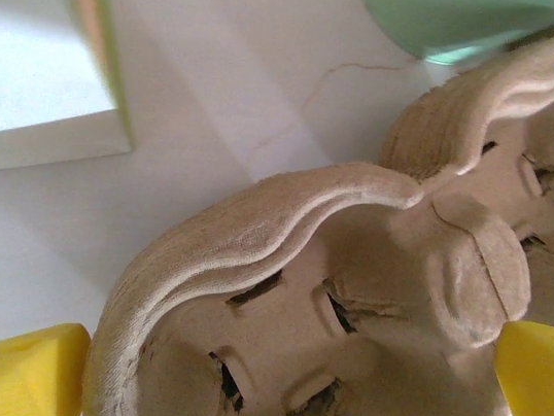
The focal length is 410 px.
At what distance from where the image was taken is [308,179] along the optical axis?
0.315ft

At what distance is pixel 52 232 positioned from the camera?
0.156m

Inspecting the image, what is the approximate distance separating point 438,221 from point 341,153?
0.271 feet

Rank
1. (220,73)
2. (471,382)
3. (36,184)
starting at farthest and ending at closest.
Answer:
(220,73), (36,184), (471,382)

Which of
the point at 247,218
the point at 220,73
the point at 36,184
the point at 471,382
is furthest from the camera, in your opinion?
the point at 220,73

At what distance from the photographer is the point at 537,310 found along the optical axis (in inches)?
6.30

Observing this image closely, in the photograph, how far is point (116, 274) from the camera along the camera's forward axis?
16.3 cm

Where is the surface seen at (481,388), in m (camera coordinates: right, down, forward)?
(0.058, 0.052, 0.115)

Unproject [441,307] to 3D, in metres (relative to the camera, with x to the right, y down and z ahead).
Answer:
(0.045, 0.027, 0.111)

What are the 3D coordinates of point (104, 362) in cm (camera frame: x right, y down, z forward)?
(-3.3, 3.0, 7.9)

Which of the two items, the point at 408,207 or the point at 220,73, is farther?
the point at 220,73

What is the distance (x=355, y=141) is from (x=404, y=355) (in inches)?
4.08

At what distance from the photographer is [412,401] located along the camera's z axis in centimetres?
12.3

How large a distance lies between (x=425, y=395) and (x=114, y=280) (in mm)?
120

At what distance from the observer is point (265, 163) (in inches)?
7.12

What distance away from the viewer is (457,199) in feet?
0.393

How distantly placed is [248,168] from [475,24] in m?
0.116

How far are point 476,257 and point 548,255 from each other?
0.071 meters

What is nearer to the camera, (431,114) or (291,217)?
(291,217)

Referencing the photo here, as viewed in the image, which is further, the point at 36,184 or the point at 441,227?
the point at 36,184

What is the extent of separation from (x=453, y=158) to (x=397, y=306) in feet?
0.154

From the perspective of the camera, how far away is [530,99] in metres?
0.128

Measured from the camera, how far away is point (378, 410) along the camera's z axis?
12.6 centimetres
